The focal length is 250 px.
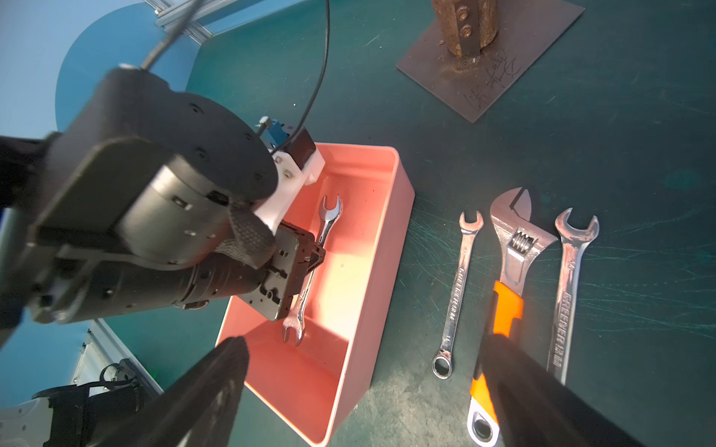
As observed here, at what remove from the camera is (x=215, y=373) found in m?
0.078

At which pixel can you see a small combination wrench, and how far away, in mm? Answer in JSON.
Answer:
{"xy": [459, 287], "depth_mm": 247}

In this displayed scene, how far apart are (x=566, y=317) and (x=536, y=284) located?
30 mm

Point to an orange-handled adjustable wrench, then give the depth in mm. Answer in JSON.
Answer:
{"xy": [512, 271], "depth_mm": 228}

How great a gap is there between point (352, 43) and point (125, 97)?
394 mm

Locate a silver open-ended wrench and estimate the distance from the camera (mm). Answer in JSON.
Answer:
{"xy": [329, 217], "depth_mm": 336}

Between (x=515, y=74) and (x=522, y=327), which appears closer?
(x=522, y=327)

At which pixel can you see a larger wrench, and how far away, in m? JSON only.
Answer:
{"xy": [569, 279], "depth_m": 0.210}

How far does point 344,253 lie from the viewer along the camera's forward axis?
317 mm

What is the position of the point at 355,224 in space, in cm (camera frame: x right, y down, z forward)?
(0.0, 1.0, 32.0)

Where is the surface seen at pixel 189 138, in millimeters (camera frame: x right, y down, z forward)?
(-68, -30, 103)

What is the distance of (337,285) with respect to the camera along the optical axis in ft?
1.022

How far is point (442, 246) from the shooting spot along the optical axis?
265 millimetres

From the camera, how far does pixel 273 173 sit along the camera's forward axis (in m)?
0.132

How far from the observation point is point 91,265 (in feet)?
0.380

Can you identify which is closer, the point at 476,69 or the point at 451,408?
the point at 451,408

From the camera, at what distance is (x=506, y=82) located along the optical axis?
0.902 feet

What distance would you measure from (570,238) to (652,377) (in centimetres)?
9.9

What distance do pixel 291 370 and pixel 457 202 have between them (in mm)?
246

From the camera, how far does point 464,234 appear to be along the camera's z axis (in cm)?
25.6

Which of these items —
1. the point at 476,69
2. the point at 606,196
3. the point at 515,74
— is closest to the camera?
the point at 606,196
